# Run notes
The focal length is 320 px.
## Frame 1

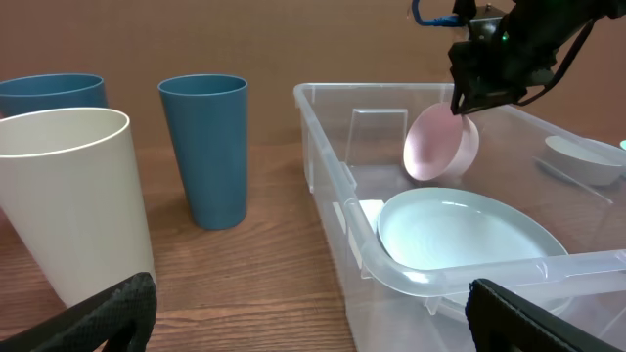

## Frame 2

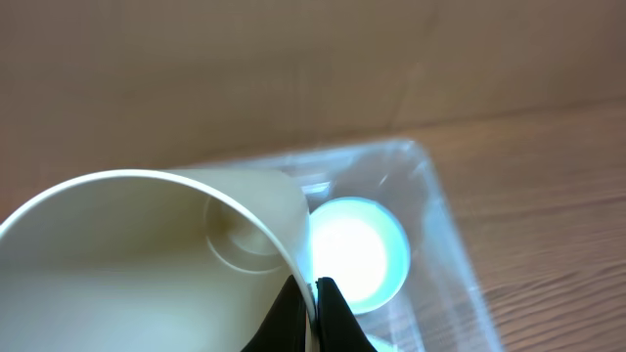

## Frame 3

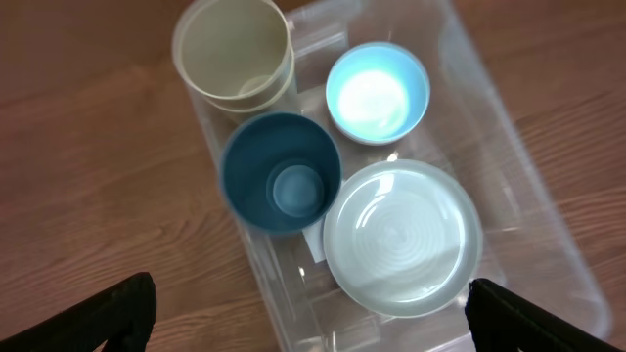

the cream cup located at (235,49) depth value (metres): 0.311
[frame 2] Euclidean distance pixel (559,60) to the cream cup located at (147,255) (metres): 0.523
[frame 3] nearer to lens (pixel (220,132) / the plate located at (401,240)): pixel (220,132)
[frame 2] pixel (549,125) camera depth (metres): 0.512
